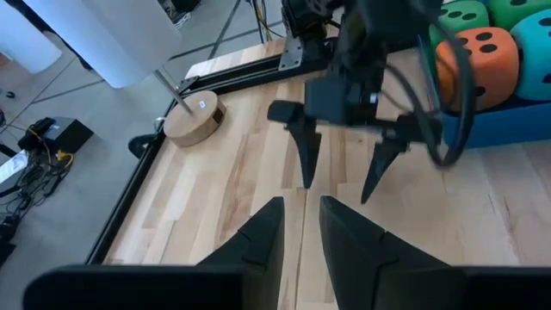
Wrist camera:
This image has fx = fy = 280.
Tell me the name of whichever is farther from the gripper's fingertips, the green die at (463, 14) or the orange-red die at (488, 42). the green die
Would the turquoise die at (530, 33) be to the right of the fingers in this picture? yes
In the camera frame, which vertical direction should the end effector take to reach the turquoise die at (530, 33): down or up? up
